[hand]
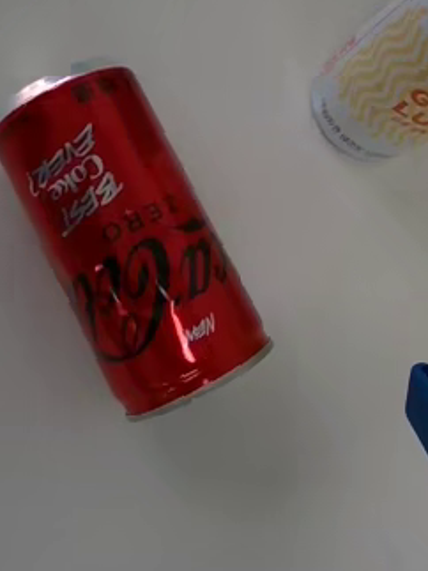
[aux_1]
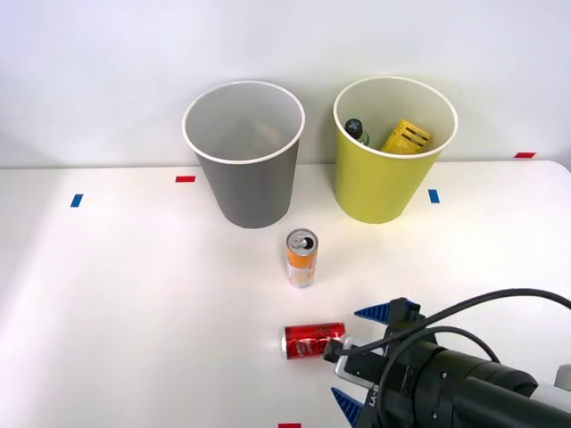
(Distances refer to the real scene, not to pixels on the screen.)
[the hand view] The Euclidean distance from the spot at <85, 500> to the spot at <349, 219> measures 0.15 m.
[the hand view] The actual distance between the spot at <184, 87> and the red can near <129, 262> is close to 0.10 m.
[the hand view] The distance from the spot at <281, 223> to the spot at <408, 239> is 0.06 m.
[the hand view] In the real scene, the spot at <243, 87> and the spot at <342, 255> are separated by 0.08 m, point to point.
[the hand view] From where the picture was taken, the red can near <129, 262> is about 0.20 m away.
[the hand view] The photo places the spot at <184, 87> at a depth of 0.27 m.
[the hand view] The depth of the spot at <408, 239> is 0.30 m.
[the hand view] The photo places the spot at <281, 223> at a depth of 0.28 m.
